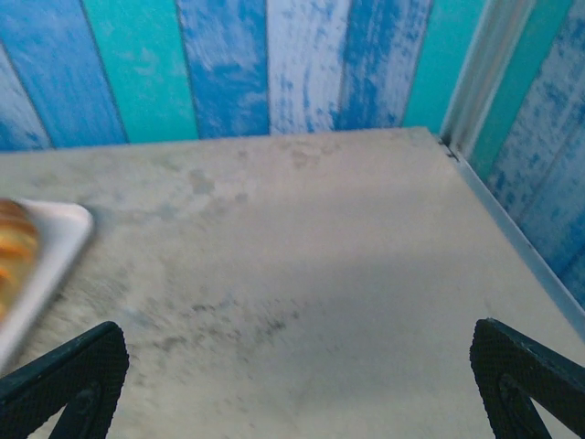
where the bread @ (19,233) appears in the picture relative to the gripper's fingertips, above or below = above
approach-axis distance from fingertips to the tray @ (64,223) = 24.0 centimetres
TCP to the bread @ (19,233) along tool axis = 19.3 centimetres
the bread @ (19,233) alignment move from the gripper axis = left by 24.1 centimetres and down by 8.2 centimetres
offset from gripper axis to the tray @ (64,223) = left by 23.4 centimetres and down by 9.8 centimetres
